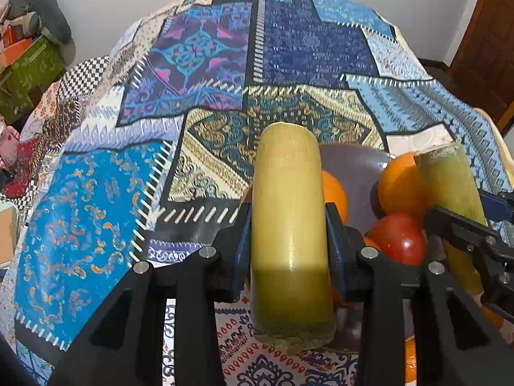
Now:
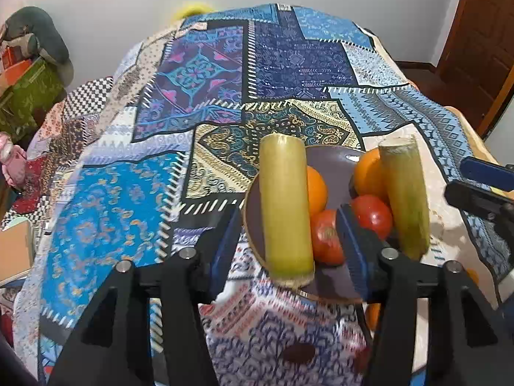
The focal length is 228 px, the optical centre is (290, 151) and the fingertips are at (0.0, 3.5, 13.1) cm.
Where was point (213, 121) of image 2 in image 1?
[209, 106]
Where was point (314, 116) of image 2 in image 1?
[329, 107]
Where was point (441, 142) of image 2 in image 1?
[473, 149]
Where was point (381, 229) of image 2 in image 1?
[414, 259]
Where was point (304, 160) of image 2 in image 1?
[317, 161]
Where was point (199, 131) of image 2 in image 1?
[190, 117]
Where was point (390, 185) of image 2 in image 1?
[436, 202]
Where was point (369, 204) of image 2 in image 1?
[402, 228]
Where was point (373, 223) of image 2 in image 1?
[405, 254]
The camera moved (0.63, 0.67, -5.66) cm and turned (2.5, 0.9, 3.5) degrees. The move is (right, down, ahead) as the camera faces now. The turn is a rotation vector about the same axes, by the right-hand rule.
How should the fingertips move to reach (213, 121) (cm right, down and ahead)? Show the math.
Match in image 1: (209, 106)
Lens distortion: too large to triangulate
Depth ≈ 31.6 cm
Right of the camera ≈ -11.1 cm
Down from the camera ≈ -4.4 cm
From the fingertips = (right, down, depth) − fingertips = (-11.1, -4.4, 31.6) − (0.0, 3.5, 13.1) = (-11.1, -7.9, 18.5) cm
Is that point where the fingertips would close? no
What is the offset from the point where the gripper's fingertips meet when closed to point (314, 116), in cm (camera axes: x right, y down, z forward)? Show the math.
Match in image 1: (329, 107)
Lens distortion: small
Without the rotation = (329, 107) rotated by (-2.5, -0.9, -3.5) degrees = (323, 115)
Parallax in x = 323 − 314 = 9 px, too small to triangulate
Depth ≈ 34.9 cm
Right of the camera = (x − centre x) × depth / focal length = (314 − 290) × 34.9 / 228 = 3.7 cm
Down from the camera = (y − centre y) × depth / focal length = (116 − 151) × 34.9 / 228 = -5.4 cm
From the fingertips = (right, down, depth) − fingertips = (3.7, -5.4, 34.9) − (0.0, 3.5, 13.1) = (3.7, -8.9, 21.8) cm
Is that point where the fingertips would close? no
